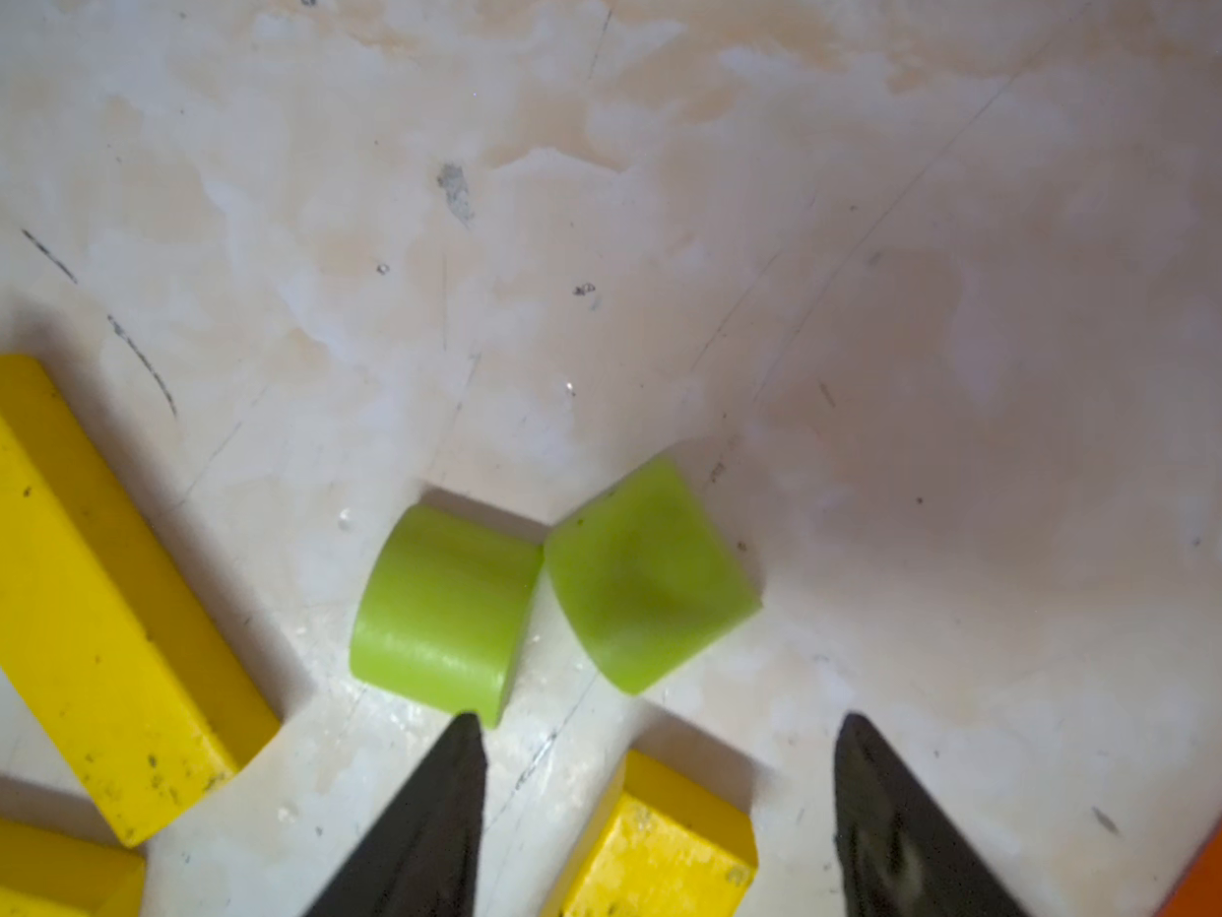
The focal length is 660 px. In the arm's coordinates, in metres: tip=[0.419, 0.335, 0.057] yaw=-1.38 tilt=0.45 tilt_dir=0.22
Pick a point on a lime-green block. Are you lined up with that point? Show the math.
Lime-green block: at (652, 584)
Going straight down, the gripper lands at: (646, 673)
Gap right in the picture ≈ 0.001 m
Gap up in the picture ≈ 0.016 m
Picture right, in the arm's axes = (cos(yaw), sin(yaw)) = (cos(-1.38), sin(-1.38)) = (0.190, -0.982)
Picture up, in the arm's axes = (-sin(yaw), cos(yaw)) = (0.982, 0.190)
Move = gap right · picture right + gap up · picture up = 0.001 · (0.190, -0.982) + 0.016 · (0.982, 0.190) = (0.016, 0.002) m
Goal = tip + move = (0.419, 0.335) + (0.016, 0.002) = (0.435, 0.337) m
Length of the move = √(0.016² + 0.002²) = 0.016 m
Lined up (within 0.02 m)? 0.016 < 0.02, so yes
